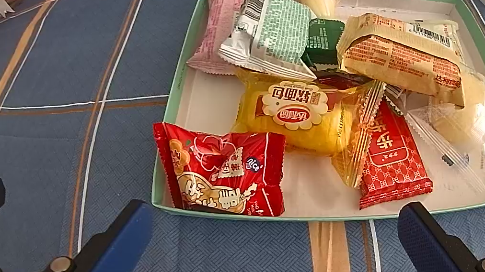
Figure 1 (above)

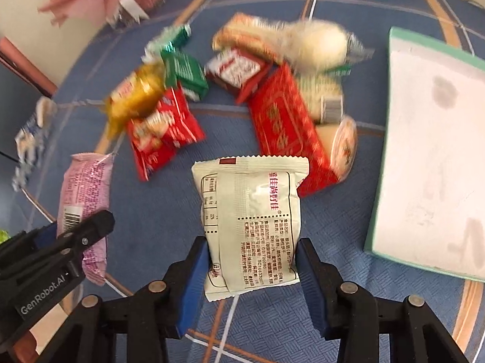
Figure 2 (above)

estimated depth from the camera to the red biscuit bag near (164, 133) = 8 inches
